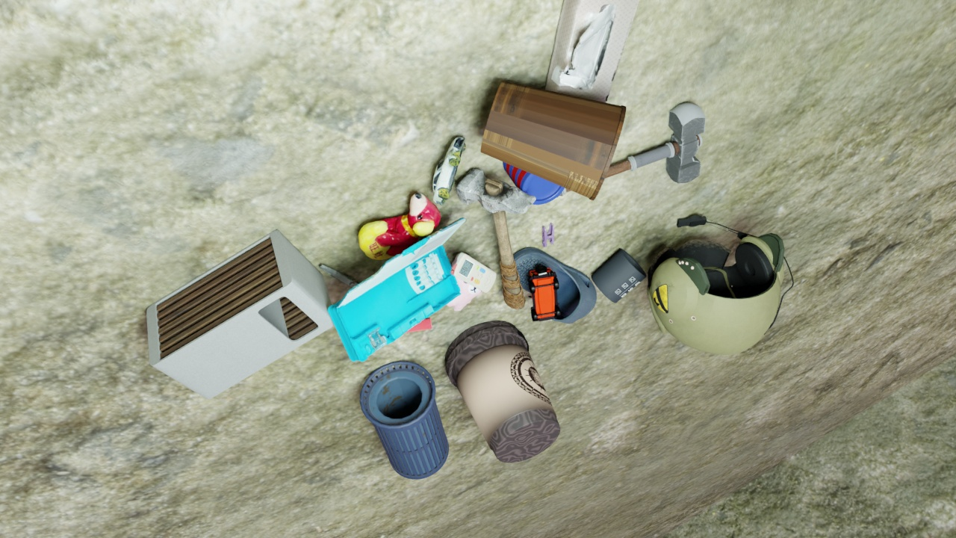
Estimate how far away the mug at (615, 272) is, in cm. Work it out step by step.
Endpoints: (600, 291), (635, 260)
True size ≈ 9.0 cm
Apparent size = √((635 - 600)² + (291 - 260)²) = 47 px
Focal length ≈ 690 px
Depth = focal length × true size / apparent size = 690 × 9.0 / 47 = 132.1 cm
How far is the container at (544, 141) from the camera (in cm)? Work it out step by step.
Endpoints: (489, 113), (613, 154)
True size ≈ 17.9 cm
Apparent size = √((613 - 489)² + (154 - 113)²) = 131 px
Depth = focal length × true size / apparent size = 690 × 17.9 / 131 = 94.3 cm
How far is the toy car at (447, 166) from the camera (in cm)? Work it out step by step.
Endpoints: (458, 135), (435, 204)
True size ≈ 10.6 cm
Apparent size = √((458 - 435)² + (204 - 135)²) = 73 px
Depth = focal length × true size / apparent size = 690 × 10.6 / 73 = 100.2 cm
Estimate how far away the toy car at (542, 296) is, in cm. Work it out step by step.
Endpoints: (541, 264), (545, 320)
True size ≈ 9.8 cm
Apparent size = √((545 - 541)² + (320 - 264)²) = 56 px
Depth = focal length × true size / apparent size = 690 × 9.8 / 56 = 120.8 cm
